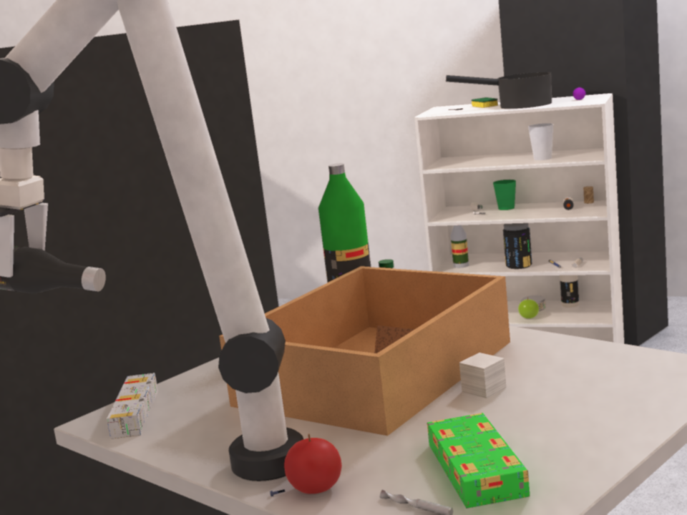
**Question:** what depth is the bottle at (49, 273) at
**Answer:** 1.27m

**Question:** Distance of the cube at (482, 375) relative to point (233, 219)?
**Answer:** 0.47m

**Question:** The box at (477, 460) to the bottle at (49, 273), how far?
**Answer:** 0.59m

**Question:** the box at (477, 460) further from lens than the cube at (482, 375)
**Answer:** nope

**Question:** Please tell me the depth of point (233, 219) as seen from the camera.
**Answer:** 1.26m

